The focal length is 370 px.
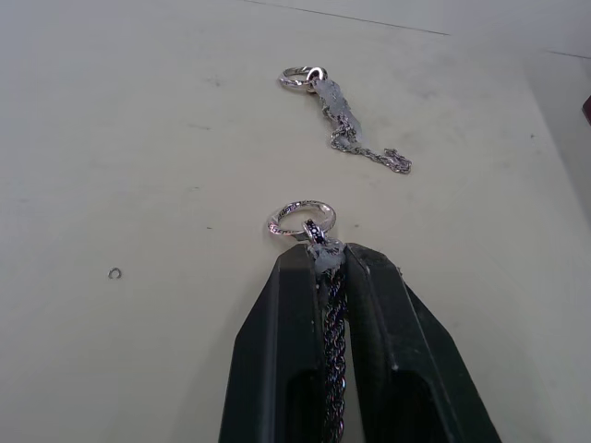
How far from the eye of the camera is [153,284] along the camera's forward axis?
0.101 m

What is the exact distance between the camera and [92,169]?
12.8cm

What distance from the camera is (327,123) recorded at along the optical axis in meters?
0.155

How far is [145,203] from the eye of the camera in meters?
0.120

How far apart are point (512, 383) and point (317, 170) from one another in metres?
0.088

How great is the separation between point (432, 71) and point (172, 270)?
0.165m

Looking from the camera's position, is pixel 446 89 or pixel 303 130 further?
pixel 446 89

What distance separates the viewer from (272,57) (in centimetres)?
18.7

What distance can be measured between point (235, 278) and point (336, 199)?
4.5 centimetres

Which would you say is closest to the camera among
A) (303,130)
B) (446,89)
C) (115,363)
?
(115,363)

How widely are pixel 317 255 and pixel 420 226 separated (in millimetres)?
46

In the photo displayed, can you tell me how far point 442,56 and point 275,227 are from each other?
0.153 meters

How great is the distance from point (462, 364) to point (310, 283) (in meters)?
0.031

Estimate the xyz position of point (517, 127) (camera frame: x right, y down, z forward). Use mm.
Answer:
(100, -41, 162)

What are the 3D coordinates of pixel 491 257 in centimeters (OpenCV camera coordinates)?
(6.3, 1.2, 11.5)

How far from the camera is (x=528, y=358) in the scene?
3.73 inches

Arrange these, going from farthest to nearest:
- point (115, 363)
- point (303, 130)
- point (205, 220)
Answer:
point (303, 130), point (205, 220), point (115, 363)

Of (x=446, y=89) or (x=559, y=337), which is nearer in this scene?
(x=559, y=337)

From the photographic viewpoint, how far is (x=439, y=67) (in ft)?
0.629

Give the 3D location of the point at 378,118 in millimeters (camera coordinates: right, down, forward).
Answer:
(36, -44, 159)

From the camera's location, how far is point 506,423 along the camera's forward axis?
3.33 inches

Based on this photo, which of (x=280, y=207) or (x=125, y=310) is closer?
(x=125, y=310)

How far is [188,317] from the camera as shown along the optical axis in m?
0.096
